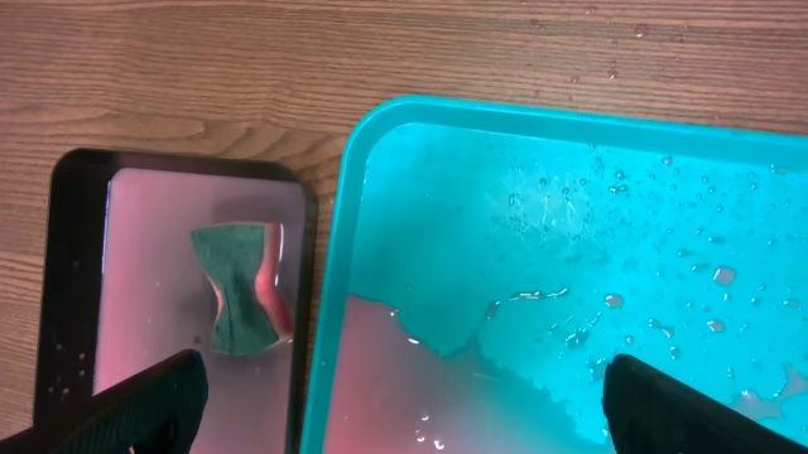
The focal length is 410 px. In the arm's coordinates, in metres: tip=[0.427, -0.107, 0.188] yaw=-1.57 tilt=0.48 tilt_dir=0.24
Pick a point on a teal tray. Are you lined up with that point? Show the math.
Teal tray: at (626, 216)
Spot straight below the gripper: (437, 280)
Gap right in the image ≈ 0.124 m
Gap up in the image ≈ 0.046 m
Image right, in the arm's axes = (cos(yaw), sin(yaw)) = (cos(-1.57), sin(-1.57)) = (0.001, -1.000)
Image up, in the arm's axes = (-sin(yaw), cos(yaw)) = (1.000, 0.001)
Move = gap right × image right + gap up × image up = 0.124 × (0.001, -1.000) + 0.046 × (1.000, 0.001) = (0.046, -0.124) m
New position = tip + move = (0.427, -0.107) + (0.046, -0.124) = (0.473, -0.231) m
Length of the move = √(0.046² + (-0.124)²) = 0.132 m
Lined up (within 0.02 m)? 0.132 ≥ 0.02, so no
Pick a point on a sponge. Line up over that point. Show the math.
Sponge: at (236, 247)
Spot straight below the gripper: (437, 280)
Gap right in the image ≈ -0.134 m
Gap up in the image ≈ 0.022 m
Image right, in the arm's axes = (cos(yaw), sin(yaw)) = (cos(-1.57), sin(-1.57)) = (0.001, -1.000)
Image up, in the arm's axes = (-sin(yaw), cos(yaw)) = (1.000, 0.001)
Move = gap right × image right + gap up × image up = -0.134 × (0.001, -1.000) + 0.022 × (1.000, 0.001) = (0.022, 0.134) m
New position = tip + move = (0.427, -0.107) + (0.022, 0.134) = (0.449, 0.027) m
Length of the move = √(0.022² + 0.134²) = 0.136 m
Lined up to begin with (within 0.02 m)? 0.136 ≥ 0.02, so no
